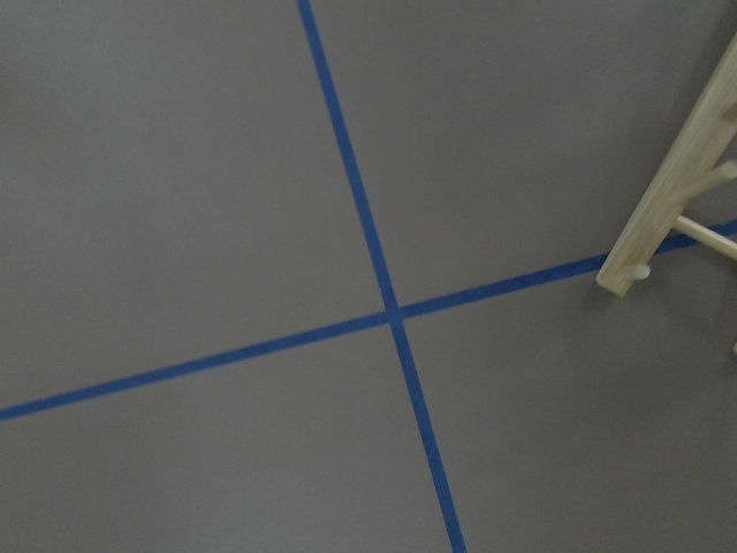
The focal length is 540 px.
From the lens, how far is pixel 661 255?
354 mm

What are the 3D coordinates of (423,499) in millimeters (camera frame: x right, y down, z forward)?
(38, 155, 377)

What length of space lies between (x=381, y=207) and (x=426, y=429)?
0.159 m

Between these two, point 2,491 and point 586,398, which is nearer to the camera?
point 586,398

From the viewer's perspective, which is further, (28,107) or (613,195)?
(28,107)

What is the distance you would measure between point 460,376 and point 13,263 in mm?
351

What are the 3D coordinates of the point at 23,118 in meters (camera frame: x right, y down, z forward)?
(-0.267, -0.125, 0.411)

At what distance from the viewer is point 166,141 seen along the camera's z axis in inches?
15.65

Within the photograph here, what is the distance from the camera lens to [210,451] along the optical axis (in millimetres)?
398

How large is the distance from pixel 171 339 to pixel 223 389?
5.5 centimetres

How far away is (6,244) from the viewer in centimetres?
41.5

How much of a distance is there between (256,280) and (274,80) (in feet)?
0.483

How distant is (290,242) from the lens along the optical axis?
38.6 centimetres

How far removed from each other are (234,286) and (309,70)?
0.539ft

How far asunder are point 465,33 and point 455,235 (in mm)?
141

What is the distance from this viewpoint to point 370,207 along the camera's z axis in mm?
378

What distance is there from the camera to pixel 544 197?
36.5 cm

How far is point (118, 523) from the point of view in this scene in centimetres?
40.7

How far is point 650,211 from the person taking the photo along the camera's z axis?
34.9 centimetres

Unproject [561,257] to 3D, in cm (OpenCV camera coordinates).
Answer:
(13.1, -1.5, 36.4)

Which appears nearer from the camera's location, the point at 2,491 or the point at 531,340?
the point at 531,340
